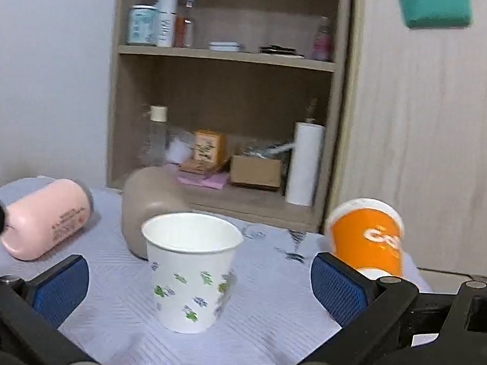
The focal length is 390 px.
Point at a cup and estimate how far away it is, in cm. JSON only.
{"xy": [192, 272], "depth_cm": 27.7}
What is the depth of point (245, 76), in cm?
104.4
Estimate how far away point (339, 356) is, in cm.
6.0
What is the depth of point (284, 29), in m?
0.987
